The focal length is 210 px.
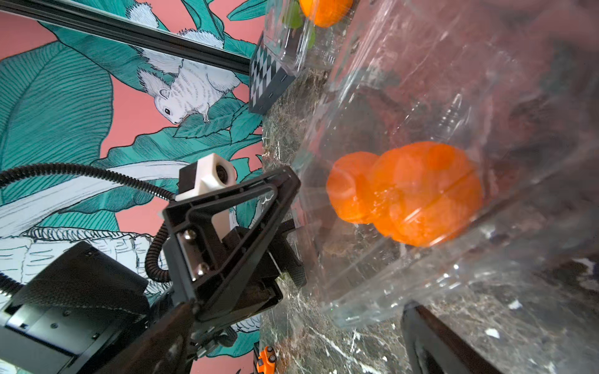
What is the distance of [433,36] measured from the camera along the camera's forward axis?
153mm

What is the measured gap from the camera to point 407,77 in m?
0.171

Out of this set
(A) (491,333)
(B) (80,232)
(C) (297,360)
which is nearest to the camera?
(A) (491,333)

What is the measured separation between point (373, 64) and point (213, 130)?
0.469 meters

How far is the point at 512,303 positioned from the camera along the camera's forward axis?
0.360ft

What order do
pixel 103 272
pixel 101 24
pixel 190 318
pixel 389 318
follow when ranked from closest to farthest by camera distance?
pixel 190 318
pixel 103 272
pixel 389 318
pixel 101 24

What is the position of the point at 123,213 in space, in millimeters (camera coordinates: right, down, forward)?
(-385, 43, 467)

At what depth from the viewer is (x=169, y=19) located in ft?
1.558

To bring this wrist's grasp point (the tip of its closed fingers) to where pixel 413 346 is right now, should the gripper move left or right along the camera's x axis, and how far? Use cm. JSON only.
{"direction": "right", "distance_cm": 4.8}

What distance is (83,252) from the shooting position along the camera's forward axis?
151 mm

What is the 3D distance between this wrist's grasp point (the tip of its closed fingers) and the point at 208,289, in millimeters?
46

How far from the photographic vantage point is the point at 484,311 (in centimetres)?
12.0

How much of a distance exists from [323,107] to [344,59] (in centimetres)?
5.8

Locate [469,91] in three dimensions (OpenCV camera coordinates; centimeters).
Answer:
(10.8, -5.9, 13.1)

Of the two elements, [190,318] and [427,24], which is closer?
[190,318]

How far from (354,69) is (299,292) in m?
0.300

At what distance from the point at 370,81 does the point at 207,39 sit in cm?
50.2

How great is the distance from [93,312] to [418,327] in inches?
7.42

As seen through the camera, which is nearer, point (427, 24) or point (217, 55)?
point (427, 24)

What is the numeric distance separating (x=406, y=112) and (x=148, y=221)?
0.548 metres

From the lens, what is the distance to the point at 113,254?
453 mm

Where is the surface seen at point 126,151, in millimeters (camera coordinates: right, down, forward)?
(-390, -86, 480)

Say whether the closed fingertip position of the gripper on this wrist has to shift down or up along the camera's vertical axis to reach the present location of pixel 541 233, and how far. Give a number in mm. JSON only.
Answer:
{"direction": "up", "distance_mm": 32}

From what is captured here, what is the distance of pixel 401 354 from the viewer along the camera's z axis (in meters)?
0.167

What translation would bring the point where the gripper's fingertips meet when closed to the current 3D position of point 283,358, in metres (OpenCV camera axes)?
(-0.025, 0.231, 0.286)

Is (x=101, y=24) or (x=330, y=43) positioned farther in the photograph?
(x=101, y=24)

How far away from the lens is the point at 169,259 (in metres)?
0.108
